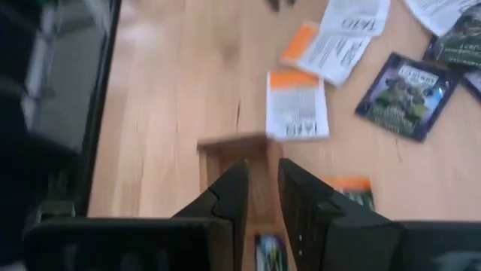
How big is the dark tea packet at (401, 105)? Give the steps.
Actual span ≈ 7.5 cm
Opposite edges: (387, 129), (426, 63)
Span in the image = sqrt((426 - 387)^2 + (129 - 63)^2) = 77 px
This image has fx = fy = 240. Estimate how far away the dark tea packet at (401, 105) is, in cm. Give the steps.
Distance = focal length * actual span / span in the image = 240 * 7.5 / 77 = 23.4 cm
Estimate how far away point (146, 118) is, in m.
0.349
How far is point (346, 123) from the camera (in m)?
0.253
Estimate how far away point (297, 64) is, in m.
0.282
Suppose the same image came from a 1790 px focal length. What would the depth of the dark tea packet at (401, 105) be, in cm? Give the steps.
Distance = focal length * actual span / span in the image = 1790 * 7.5 / 77 = 174.4 cm
